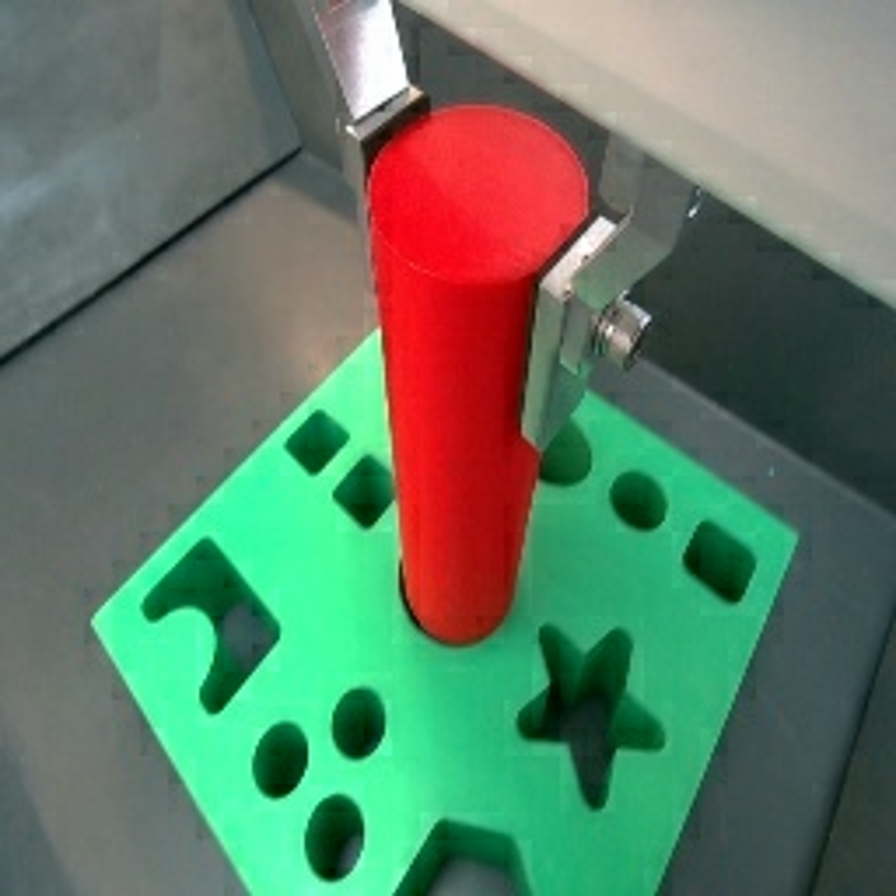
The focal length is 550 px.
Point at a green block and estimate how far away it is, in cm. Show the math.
Position in the image: (341, 701)
Endpoints: (168, 541), (710, 760)
Span in the image = sqrt((710 - 168)**2 + (760 - 541)**2) = 585 px
Actual span ~ 24.5 cm
Depth = focal length * actual span / span in the image = 550 * 24.5 / 585 = 23.0 cm
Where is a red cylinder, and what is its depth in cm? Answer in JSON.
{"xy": [467, 204], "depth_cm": 12.0}
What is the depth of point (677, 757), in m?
0.201
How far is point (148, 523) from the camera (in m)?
0.328
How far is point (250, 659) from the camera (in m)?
0.280
